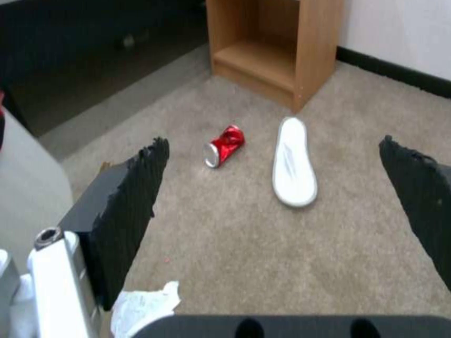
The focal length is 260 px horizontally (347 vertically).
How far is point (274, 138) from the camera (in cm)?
77.6
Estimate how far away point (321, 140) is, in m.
0.767
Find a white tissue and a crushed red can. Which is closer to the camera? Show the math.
White tissue: at (141, 304), depth ≈ 46.1 cm
Crushed red can: at (225, 145), depth ≈ 70.4 cm
Comparison: 46.1 < 70.4
Closer to the camera: white tissue
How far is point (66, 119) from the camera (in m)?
0.868
